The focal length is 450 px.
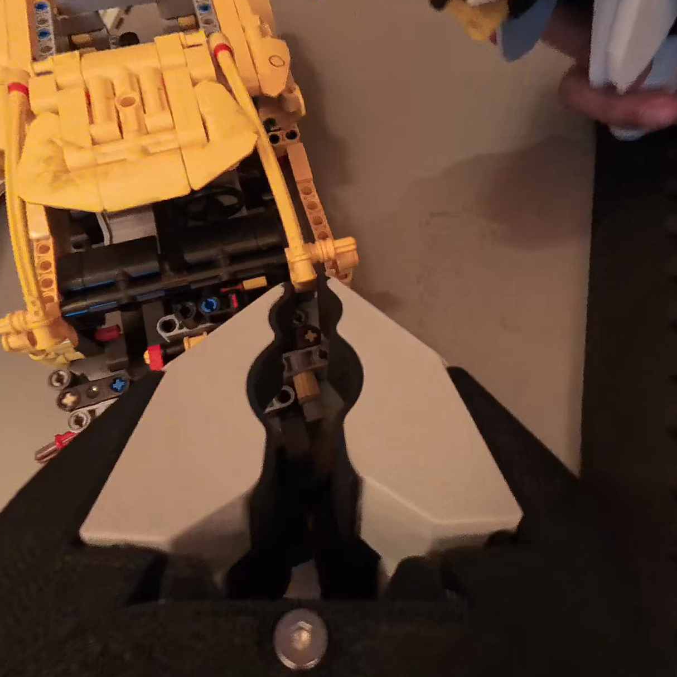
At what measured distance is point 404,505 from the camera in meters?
0.069

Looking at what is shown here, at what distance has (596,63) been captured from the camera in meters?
0.137

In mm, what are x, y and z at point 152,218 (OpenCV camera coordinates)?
(-62, -40, 143)

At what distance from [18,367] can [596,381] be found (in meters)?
0.228

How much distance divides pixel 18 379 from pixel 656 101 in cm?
26.9

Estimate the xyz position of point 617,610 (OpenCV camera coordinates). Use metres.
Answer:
(0.034, 0.034, 0.059)

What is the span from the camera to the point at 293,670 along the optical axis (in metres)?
0.048

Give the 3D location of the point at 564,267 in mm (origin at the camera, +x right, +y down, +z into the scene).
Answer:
(103, -33, 214)

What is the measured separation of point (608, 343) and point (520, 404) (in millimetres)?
44

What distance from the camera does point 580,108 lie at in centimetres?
19.8

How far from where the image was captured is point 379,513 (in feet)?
0.231

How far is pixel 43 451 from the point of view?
152mm

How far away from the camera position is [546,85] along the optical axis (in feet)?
0.829

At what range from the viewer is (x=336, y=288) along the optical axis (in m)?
0.124

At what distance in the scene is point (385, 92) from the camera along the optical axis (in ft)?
0.778
